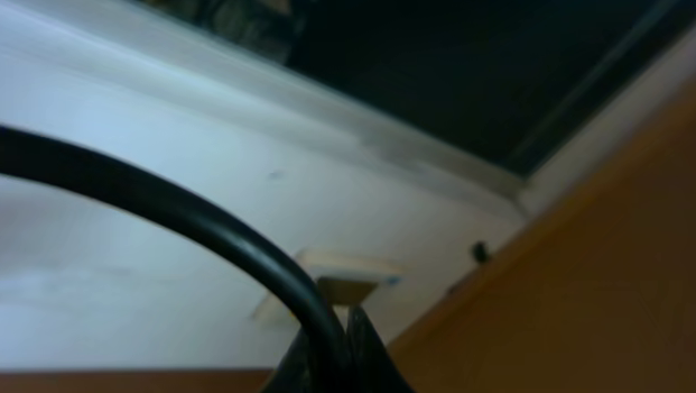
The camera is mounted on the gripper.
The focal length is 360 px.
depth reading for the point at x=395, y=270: 42.8 cm
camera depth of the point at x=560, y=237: 41.5 cm
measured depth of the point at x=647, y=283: 34.2 cm
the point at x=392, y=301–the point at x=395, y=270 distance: 7.1 cm
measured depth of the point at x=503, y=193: 41.5 cm
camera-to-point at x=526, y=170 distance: 46.1 cm
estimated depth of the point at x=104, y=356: 41.2 cm
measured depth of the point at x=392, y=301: 47.7 cm
